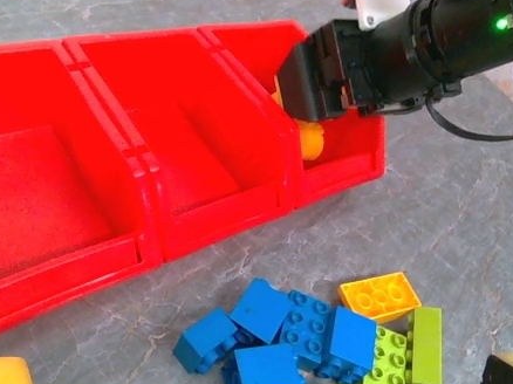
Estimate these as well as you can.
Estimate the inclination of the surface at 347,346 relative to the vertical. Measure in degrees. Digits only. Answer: 89
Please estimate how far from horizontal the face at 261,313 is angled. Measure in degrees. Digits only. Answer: 1
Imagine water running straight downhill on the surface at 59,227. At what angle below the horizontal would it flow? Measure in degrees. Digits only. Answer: 1
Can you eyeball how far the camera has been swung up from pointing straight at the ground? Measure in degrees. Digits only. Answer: 45
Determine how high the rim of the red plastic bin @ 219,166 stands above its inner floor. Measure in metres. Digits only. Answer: 0.078
